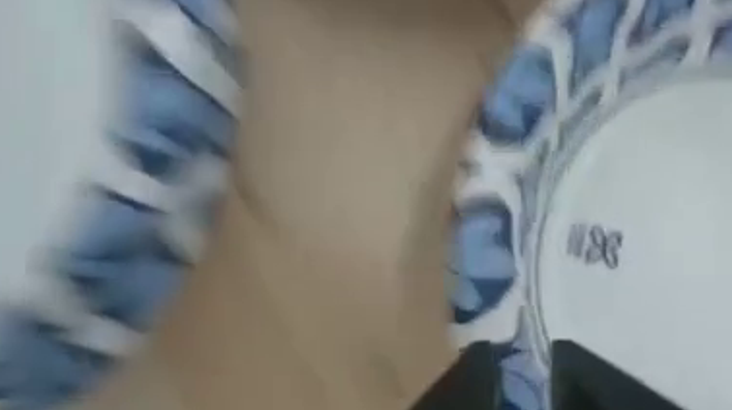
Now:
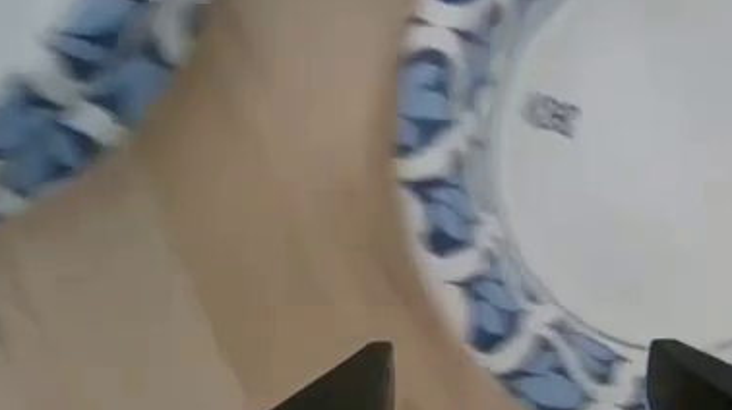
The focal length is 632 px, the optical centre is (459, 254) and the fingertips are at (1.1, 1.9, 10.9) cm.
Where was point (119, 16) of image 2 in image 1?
[129, 228]
